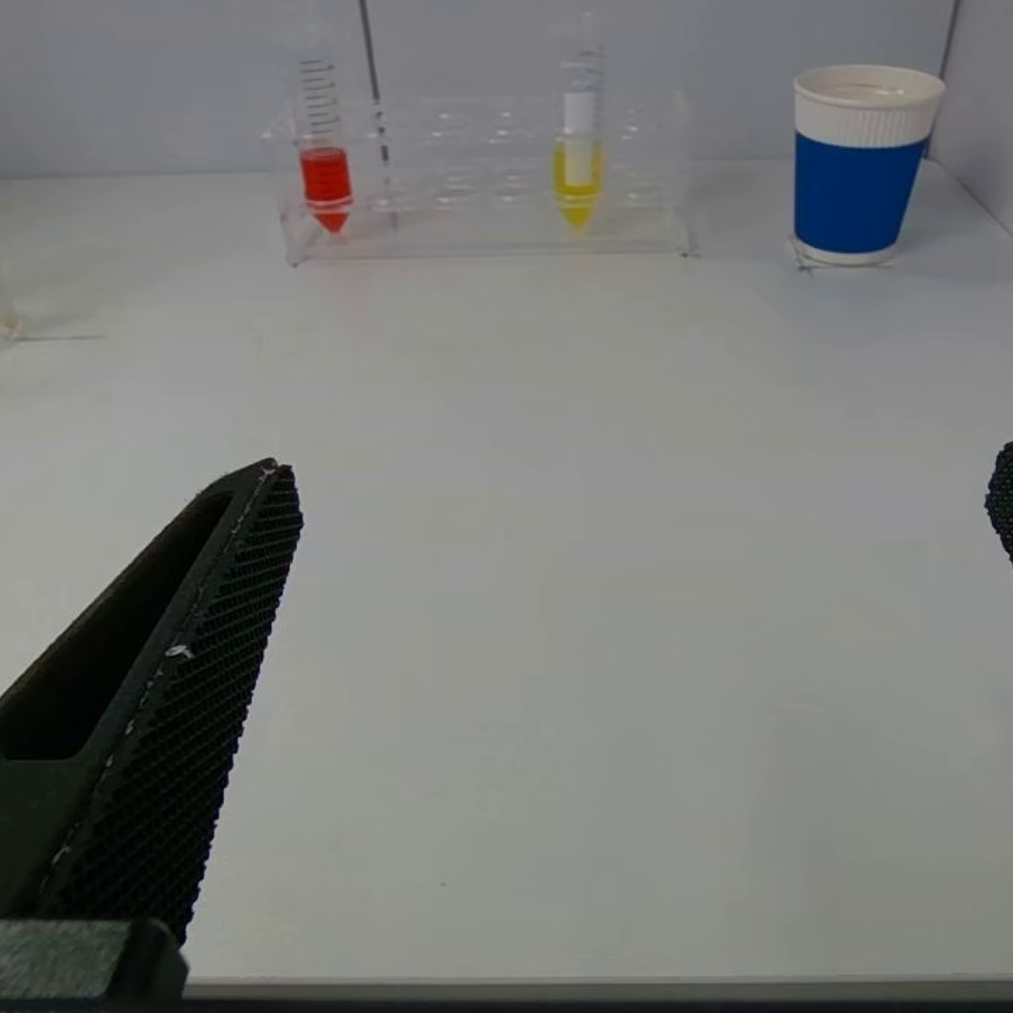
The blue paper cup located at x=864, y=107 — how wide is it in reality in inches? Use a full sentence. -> The real-world width of the blue paper cup located at x=864, y=107 is close to 2.5 in.
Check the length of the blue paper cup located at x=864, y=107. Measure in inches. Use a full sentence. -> The length of the blue paper cup located at x=864, y=107 is about 4.3 in.
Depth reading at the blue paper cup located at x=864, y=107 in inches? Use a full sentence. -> Measured from the camera, the blue paper cup located at x=864, y=107 is 17.9 in away.
